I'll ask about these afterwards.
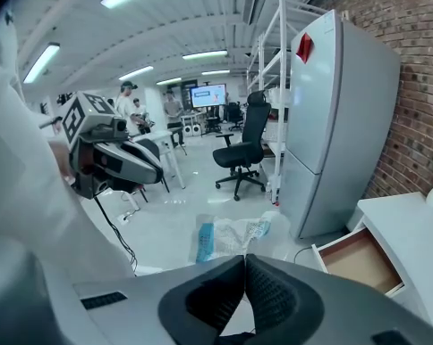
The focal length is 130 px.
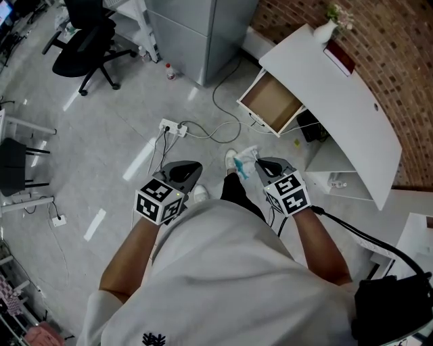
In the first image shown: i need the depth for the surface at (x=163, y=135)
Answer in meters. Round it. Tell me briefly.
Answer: The camera depth at the surface at (x=163, y=135) is 1.7 m.
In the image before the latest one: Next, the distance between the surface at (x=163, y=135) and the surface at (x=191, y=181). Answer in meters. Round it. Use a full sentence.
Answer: The real-world distance between the surface at (x=163, y=135) and the surface at (x=191, y=181) is approximately 0.8 m.
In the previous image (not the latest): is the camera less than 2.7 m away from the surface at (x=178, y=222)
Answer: Yes
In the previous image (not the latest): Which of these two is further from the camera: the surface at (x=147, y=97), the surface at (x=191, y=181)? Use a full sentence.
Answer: Of the surface at (x=147, y=97) and the surface at (x=191, y=181), the more distant from the viewpoint is the surface at (x=147, y=97).
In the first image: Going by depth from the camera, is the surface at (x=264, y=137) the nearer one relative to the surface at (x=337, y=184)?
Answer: No
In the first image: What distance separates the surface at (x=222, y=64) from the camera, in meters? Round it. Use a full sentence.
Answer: The photo places the surface at (x=222, y=64) at a depth of 5.0 m.
